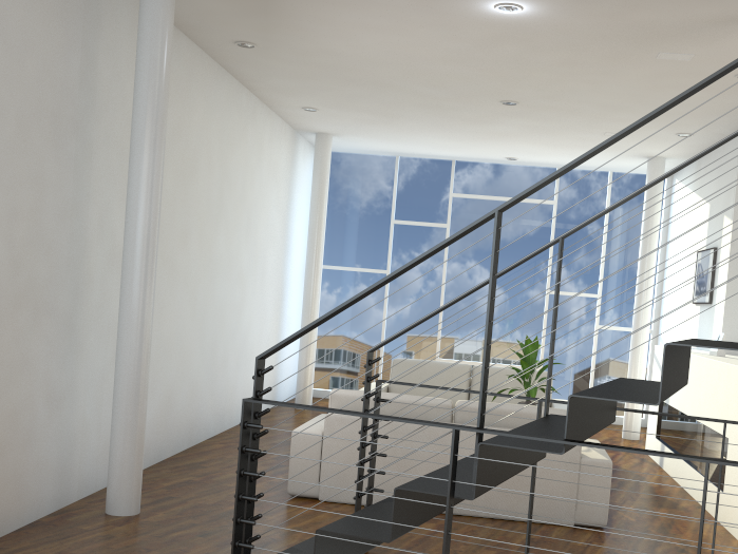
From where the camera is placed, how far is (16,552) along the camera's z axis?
348 centimetres

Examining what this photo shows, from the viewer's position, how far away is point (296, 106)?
23.3 ft

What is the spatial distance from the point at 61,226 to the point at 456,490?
85.7 inches

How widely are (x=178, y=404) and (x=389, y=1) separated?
8.82 ft

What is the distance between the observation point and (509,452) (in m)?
2.96

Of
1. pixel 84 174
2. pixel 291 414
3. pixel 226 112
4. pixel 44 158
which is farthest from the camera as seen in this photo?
pixel 291 414

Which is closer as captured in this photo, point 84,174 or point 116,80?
point 84,174

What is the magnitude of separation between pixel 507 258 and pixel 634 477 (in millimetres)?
3409

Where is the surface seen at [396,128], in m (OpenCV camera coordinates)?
(0.23, -1.19, 7.64)

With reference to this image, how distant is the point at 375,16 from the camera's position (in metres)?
4.64

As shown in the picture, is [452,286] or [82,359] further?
[452,286]

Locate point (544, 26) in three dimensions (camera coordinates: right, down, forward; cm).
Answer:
(84, -120, 454)

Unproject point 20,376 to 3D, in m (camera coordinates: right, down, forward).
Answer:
(-1.37, 0.39, 3.75)

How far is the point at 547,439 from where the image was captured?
2498 millimetres

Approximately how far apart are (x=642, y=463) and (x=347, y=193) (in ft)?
13.3

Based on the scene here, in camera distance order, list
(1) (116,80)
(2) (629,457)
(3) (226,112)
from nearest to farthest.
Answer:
1. (1) (116,80)
2. (3) (226,112)
3. (2) (629,457)

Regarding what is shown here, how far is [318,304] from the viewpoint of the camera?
8.22 m

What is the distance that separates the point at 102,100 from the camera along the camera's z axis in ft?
14.3

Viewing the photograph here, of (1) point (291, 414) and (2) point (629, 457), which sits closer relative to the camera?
(2) point (629, 457)

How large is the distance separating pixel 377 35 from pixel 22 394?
2534 mm

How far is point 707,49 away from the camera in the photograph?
463 centimetres

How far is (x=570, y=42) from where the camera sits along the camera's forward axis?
187 inches

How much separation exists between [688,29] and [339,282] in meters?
5.33
